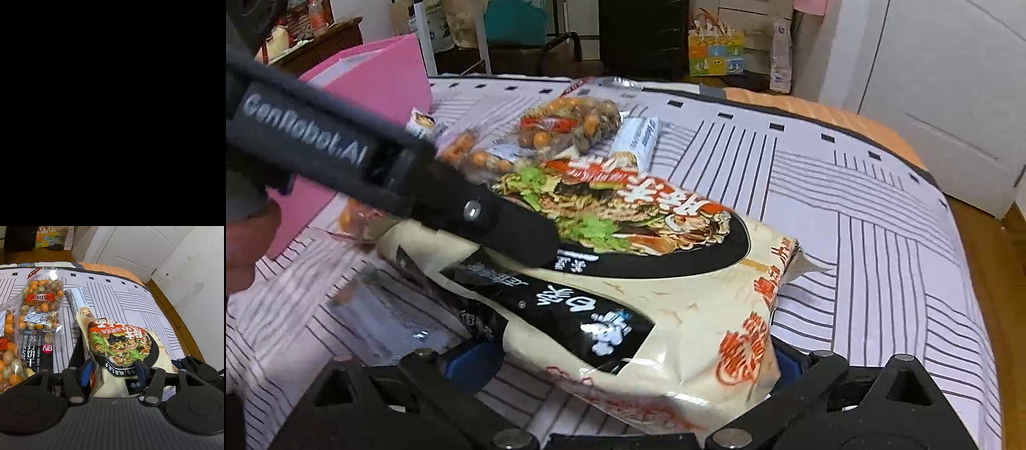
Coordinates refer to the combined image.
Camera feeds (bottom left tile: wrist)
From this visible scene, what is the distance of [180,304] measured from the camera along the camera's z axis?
53.56 inches

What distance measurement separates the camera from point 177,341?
0.376 meters

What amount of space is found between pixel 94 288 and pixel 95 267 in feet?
0.461

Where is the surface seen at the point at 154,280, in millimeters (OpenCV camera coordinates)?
(590, -785, 1582)

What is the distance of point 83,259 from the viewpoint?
105.0 cm

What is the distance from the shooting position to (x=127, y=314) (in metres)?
0.321

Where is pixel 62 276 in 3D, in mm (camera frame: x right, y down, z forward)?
(-127, -156, 288)

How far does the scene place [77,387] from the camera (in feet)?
0.247

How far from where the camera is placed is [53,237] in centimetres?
105.8

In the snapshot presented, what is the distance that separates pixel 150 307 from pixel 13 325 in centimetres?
37.6

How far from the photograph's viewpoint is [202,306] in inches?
44.46

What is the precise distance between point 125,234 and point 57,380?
1304mm

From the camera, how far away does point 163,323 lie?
38.3 centimetres

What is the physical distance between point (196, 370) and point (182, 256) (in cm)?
161.6

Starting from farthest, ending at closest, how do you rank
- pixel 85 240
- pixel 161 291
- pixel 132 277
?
pixel 161 291, pixel 85 240, pixel 132 277

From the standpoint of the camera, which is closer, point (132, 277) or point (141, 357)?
point (141, 357)

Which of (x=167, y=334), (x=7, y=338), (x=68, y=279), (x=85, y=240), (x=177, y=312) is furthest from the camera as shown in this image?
(x=177, y=312)

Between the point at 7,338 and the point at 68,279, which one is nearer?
the point at 7,338

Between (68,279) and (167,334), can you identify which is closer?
(68,279)

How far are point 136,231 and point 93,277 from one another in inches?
41.32

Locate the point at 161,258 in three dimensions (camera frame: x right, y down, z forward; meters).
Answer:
(0.622, -0.995, 1.323)

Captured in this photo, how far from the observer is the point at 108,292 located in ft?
1.092

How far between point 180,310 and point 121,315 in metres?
1.360
